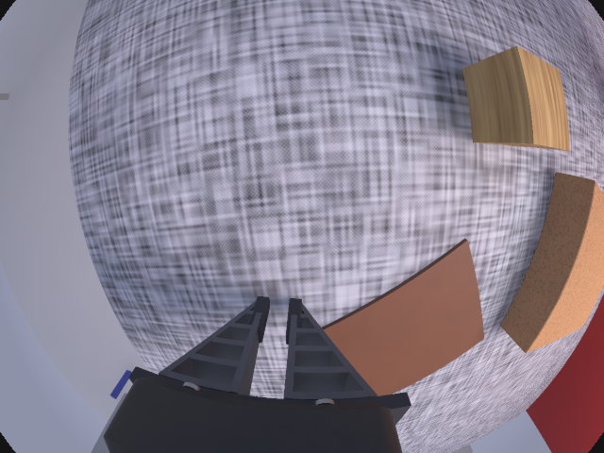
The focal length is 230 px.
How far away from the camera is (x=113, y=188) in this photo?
0.300 ft

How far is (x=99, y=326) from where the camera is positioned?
1147mm

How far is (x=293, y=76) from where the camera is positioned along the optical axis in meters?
0.079

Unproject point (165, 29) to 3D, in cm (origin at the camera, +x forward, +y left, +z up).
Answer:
(6.8, 6.8, 9.8)

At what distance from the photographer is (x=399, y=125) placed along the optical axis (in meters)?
0.084

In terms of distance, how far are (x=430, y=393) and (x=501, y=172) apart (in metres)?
0.190

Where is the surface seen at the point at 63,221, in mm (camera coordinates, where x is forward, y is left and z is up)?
(899, 1564, 34)

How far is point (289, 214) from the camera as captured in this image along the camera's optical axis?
9.6 centimetres

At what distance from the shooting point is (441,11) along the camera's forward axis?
0.063 metres

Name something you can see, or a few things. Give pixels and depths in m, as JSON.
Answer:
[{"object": "tile", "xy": [414, 325], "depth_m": 0.112}, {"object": "cube", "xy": [510, 105], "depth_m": 0.053}]

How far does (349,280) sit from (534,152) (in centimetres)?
14.5

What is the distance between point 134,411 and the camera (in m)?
0.028

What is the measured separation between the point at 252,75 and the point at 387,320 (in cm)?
13.6

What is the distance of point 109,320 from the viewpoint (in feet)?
3.661
